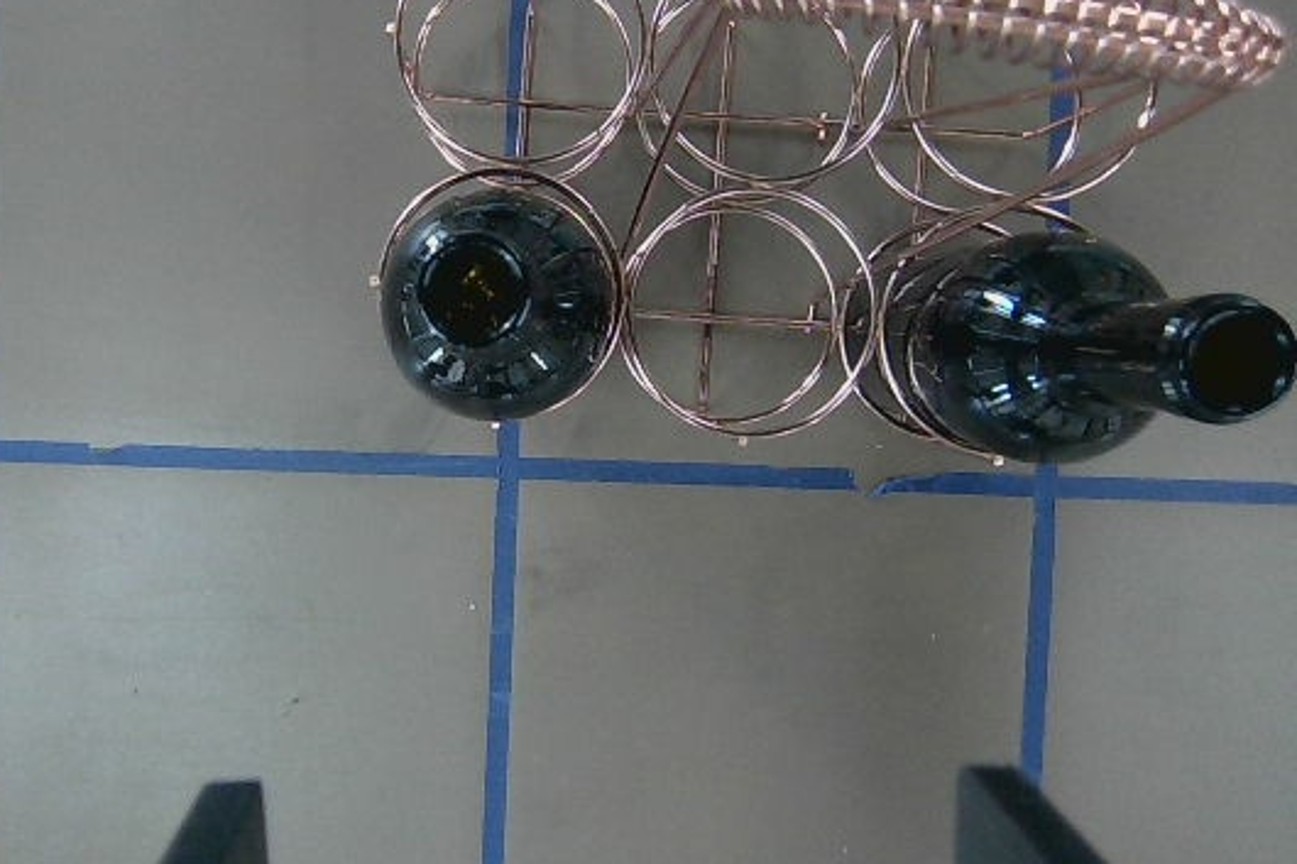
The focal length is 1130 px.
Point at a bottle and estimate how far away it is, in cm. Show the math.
Position in the image: (1033, 343)
Edges: (1087, 236), (1087, 456)
Apparent size = 456 - 236 = 220 px
Real size ~ 6.5 cm
Depth = focal length * real size / apparent size = 1130 * 6.5 / 220 = 33.4 cm
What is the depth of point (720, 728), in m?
0.508
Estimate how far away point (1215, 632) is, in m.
0.499
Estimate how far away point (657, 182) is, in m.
0.497
